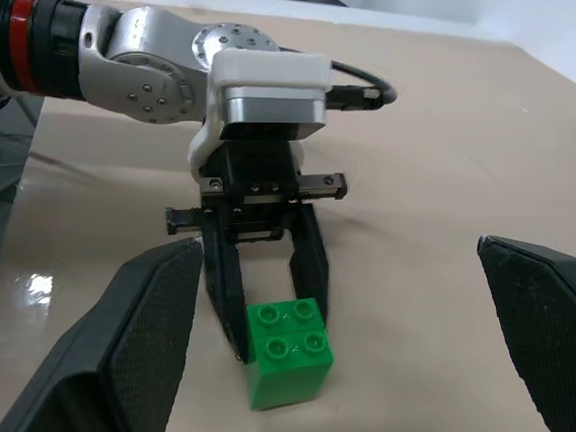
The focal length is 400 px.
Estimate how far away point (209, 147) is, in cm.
20.8
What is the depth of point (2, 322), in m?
0.199
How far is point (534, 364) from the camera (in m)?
0.078
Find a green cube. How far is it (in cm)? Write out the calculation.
Location: (291, 366)
Edge pixels: (247, 374), (332, 362)
Size in the image = sqrt((332 - 247)**2 + (374 - 362)**2) = 86 px
Actual size ~ 3.9 cm
Distance from the camera = focal length * actual size / size in the image = 400 * 3.9 / 86 = 18.1 cm
